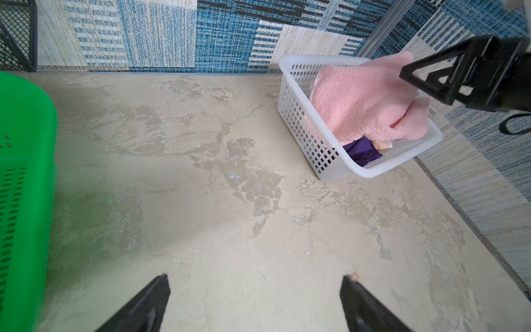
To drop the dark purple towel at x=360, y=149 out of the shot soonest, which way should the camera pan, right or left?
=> left
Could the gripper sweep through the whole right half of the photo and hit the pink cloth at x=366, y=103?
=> yes
